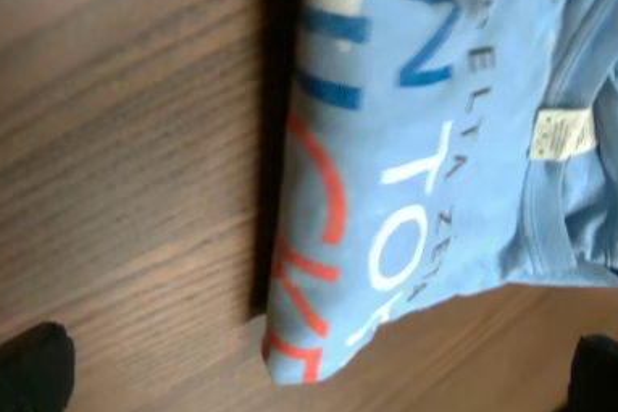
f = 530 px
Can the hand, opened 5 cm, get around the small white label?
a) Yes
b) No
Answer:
a
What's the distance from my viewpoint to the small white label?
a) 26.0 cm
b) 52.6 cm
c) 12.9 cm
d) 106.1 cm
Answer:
a
